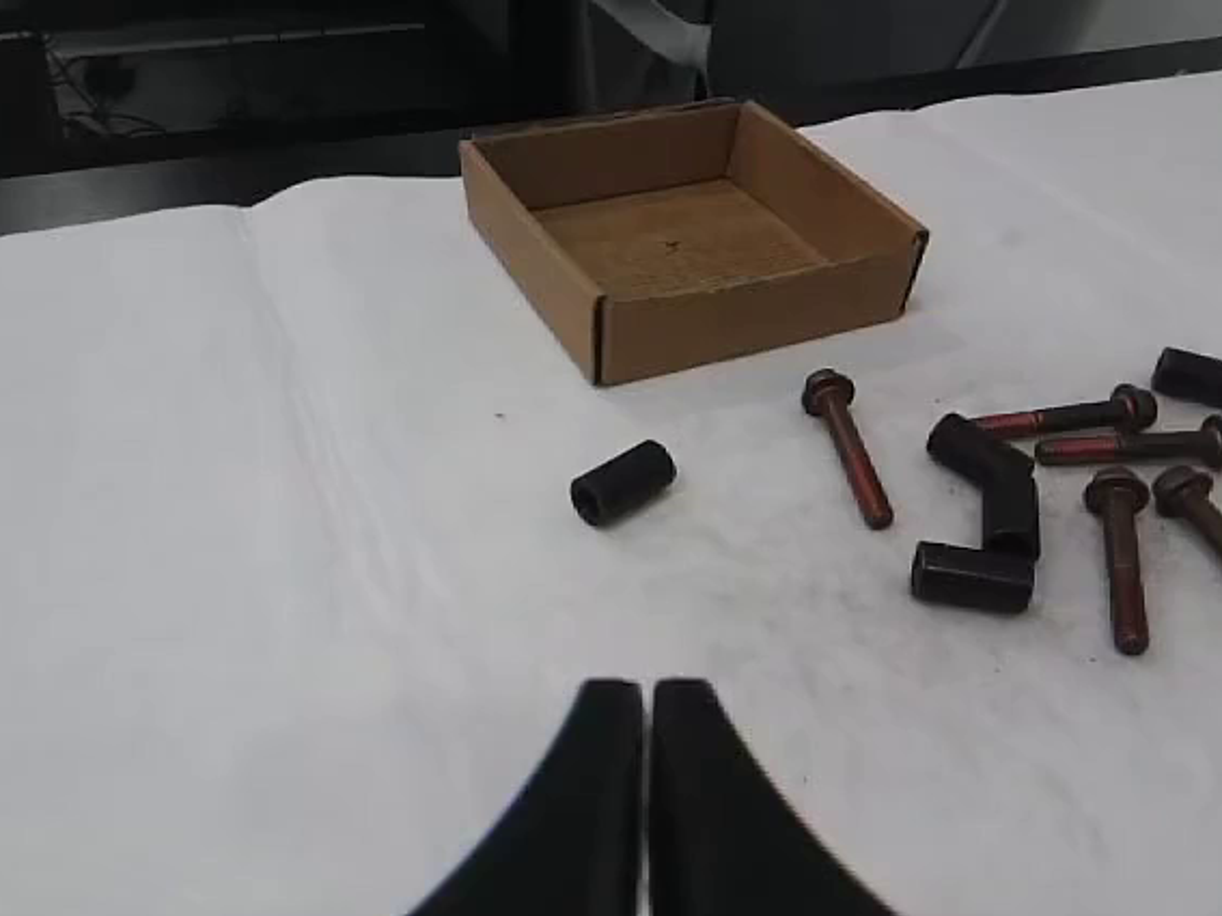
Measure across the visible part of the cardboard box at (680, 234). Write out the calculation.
True size ≈ 16.7 cm
Endpoints: (506, 269), (881, 194)
Size in pixels = √((881 − 506)² + (269 − 194)²) = 382 px
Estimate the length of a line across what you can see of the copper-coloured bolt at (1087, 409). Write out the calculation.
True size ≈ 6.5 cm
Endpoints: (981, 417), (1155, 405)
Size in pixels = √((1155 − 981)² + (417 − 405)²) = 174 px
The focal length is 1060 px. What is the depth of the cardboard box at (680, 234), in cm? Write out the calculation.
Distance = focal length × true size ÷ size in pixels = 1060 × 16.7 ÷ 382 = 46.3 cm
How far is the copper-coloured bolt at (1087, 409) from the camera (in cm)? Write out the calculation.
Distance = focal length × true size ÷ size in pixels = 1060 × 6.5 ÷ 174 = 39.6 cm
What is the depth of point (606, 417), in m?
0.401
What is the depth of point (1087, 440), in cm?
39.3
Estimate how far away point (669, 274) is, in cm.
48.3
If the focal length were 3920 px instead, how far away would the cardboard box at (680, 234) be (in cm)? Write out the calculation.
Distance = focal length × true size ÷ size in pixels = 3920 × 16.7 ÷ 382 = 171.4 cm
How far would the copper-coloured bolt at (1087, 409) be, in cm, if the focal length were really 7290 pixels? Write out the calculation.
Distance = focal length × true size ÷ size in pixels = 7290 × 6.5 ÷ 174 = 272.3 cm
